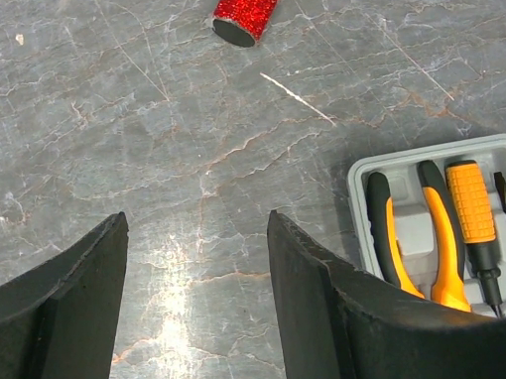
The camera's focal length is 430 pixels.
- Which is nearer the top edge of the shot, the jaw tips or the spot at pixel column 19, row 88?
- The spot at pixel column 19, row 88
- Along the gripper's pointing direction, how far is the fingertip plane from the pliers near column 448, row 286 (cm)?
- 3.8 centimeters
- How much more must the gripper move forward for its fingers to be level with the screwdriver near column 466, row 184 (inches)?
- 3.7 inches
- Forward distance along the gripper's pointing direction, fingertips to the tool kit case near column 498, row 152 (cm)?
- 11.4 centimeters
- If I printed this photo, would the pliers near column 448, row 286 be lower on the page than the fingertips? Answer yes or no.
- Yes
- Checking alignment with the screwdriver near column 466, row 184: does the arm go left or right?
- Right
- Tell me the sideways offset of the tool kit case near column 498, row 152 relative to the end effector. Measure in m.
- 0.205 meters to the right
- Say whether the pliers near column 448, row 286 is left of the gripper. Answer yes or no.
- No
